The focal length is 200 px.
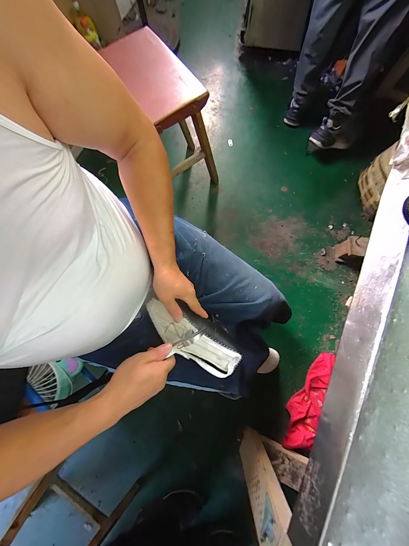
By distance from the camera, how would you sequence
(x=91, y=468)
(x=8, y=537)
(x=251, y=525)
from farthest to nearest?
1. (x=91, y=468)
2. (x=251, y=525)
3. (x=8, y=537)

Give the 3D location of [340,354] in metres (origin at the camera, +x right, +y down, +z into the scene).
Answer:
(0.206, 0.123, 0.295)

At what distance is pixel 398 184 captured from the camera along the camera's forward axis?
1.131 feet

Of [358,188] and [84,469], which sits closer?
[84,469]

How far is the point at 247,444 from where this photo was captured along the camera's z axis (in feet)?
2.548

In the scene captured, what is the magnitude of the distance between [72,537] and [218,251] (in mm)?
1254

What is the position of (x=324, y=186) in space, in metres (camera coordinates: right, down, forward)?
(0.681, -0.494, 1.114)

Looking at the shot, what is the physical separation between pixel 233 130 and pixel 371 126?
2.321 ft

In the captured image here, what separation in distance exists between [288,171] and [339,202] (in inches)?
13.40

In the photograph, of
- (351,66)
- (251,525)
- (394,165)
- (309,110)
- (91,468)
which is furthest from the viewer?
(309,110)

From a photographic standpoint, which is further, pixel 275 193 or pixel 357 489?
pixel 275 193

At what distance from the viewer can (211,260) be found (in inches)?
17.29

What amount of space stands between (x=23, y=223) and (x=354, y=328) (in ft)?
1.419

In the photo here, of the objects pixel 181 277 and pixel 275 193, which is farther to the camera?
pixel 275 193

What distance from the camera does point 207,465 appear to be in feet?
2.721

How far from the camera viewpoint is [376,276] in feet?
0.995

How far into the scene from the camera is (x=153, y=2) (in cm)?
154.6

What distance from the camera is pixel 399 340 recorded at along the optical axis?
0.271m

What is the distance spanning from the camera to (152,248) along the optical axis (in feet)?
1.181

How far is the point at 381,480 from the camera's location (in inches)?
9.27

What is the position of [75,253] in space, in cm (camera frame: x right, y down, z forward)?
(-16.2, -2.4, 24.6)

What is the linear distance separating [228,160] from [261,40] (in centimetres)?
89.7

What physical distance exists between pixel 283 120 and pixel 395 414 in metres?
1.495
